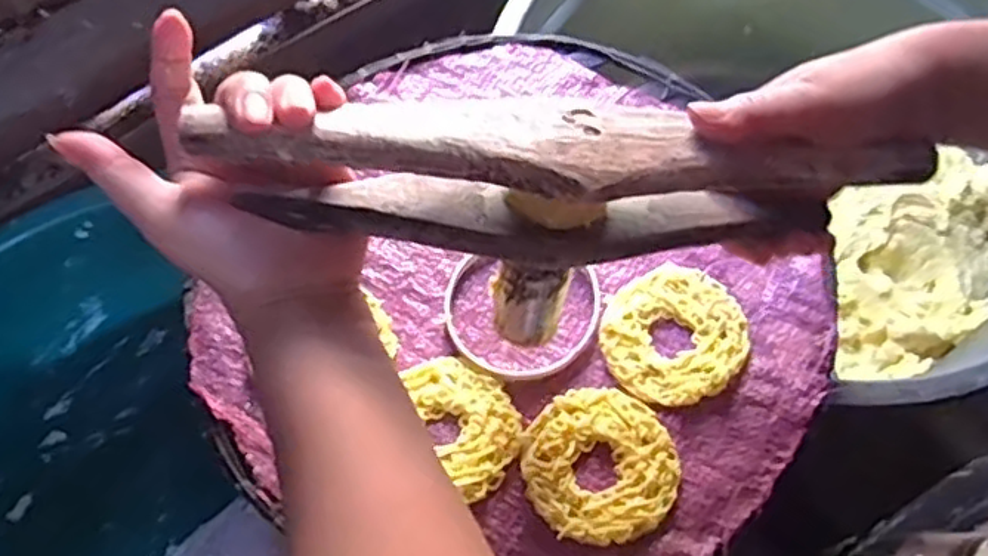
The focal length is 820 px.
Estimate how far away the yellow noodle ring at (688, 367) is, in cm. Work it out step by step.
Edge pixels: (597, 334), (748, 334)
Real size ≈ 8.4 cm
Apparent size = 748 − 597 = 151 px
Depth = focal length × real size / apparent size = 820 × 8.4 / 151 = 45.6 cm
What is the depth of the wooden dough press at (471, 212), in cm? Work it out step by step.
Edge pixels: (230, 198), (926, 178)
Real size ≈ 31.7 cm
Apparent size = √((926 − 230)² + (198 − 178)²) = 696 px
Depth = focal length × real size / apparent size = 820 × 31.7 / 696 = 37.3 cm
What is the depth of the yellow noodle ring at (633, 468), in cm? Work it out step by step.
Edge pixels: (520, 467), (680, 467)
Real size ≈ 8.3 cm
Apparent size = 680 − 520 = 160 px
Depth = focal length × real size / apparent size = 820 × 8.3 / 160 = 42.5 cm
